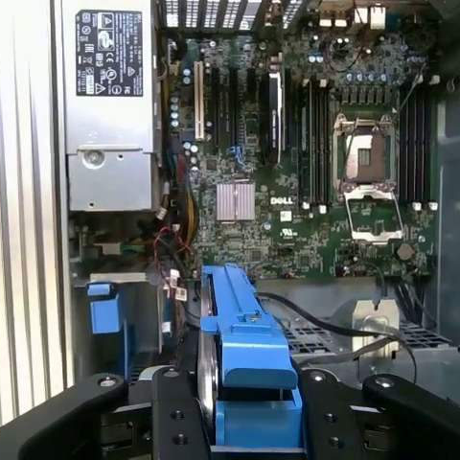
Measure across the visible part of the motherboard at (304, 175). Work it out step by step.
Actual size ≈ 29.2 cm
Edges: (300, 30), (307, 276)
Size in the image = √((307 - 300)² + (276 - 30)²) = 246 px
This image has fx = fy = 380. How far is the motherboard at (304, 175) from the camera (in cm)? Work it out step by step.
Depth = focal length · actual size / size in the image = 380 · 29.2 / 246 = 45.1 cm
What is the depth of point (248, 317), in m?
0.12
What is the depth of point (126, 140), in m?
0.29
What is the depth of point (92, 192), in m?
0.29
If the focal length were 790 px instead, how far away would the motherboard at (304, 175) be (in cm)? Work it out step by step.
Depth = focal length · actual size / size in the image = 790 · 29.2 / 246 = 93.8 cm
